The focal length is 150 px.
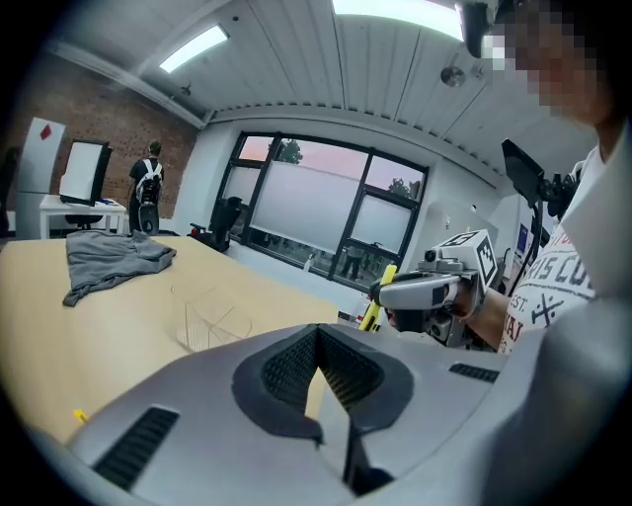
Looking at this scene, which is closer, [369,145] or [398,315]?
[398,315]

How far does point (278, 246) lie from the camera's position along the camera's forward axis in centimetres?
262.9

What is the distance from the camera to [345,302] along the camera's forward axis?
2.20 metres

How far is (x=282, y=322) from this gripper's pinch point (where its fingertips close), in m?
0.38

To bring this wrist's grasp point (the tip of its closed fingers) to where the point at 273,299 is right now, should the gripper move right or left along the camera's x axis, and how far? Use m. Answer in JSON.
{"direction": "left", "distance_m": 0.173}

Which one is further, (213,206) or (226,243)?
(213,206)

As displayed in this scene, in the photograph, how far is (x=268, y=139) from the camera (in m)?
2.53

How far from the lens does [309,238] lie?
2471mm

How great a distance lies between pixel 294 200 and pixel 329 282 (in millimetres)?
1502

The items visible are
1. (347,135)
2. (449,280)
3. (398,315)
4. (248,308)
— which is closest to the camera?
(449,280)

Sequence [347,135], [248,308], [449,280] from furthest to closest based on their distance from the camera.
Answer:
[347,135] > [248,308] > [449,280]

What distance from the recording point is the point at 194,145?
8.274 ft

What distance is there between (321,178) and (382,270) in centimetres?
183.8

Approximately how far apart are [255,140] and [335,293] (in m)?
3.40

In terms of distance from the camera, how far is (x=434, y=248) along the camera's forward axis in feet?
0.64

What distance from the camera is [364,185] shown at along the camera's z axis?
221.3cm

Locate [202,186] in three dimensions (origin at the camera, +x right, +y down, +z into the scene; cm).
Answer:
(-232.8, -136.1, 248.4)

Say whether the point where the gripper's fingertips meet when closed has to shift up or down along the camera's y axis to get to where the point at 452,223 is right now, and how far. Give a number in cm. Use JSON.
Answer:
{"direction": "up", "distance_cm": 37.3}

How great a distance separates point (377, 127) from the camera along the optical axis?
171.7cm

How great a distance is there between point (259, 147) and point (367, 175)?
7.303 ft

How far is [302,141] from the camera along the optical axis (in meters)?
2.40

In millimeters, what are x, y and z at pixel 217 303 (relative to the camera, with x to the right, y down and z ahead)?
(-298, 156, 391)

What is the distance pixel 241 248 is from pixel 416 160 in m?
3.37

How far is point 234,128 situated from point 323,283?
357.7cm

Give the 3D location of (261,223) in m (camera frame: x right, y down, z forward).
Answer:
(-1.015, -0.528, 2.625)

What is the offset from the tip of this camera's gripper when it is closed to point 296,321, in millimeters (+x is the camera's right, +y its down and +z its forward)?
(-73, 174, 352)

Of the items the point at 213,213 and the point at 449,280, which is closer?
the point at 449,280
